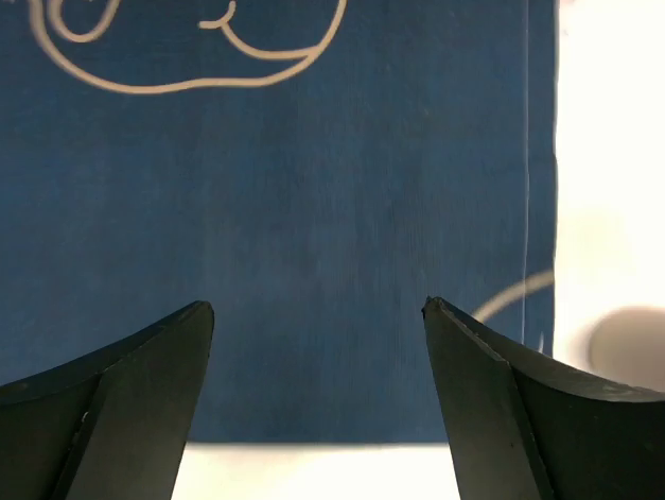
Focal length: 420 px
What depth would a depth sensor at the camera report for the point at [213, 350] in m? Round it. Number only. -> 0.28
From this vantage point, how far off is the point at [213, 75] in m? Round it. Number only. -> 0.27
Does the point at [302, 214] lie beyond 0.12 m of the camera? (yes/no) -> Yes.
Estimate the true distance between the point at [173, 12] and the point at [547, 40]. Answer in m. Round it. Number only. -> 0.24
What depth would a depth sensor at the camera report for the point at [173, 12] in m? Round it. Number only. -> 0.27
Work out how far the point at [139, 191] is from the camera's viewpoint. Answer in m. Round it. Number only. -> 0.28
If I'm looking through this camera, how far away is the point at [133, 202] in m? Round it. Number only. -> 0.28
So how far away from us is the point at [547, 40] in this picture in m? Round it. Number only. -> 0.26
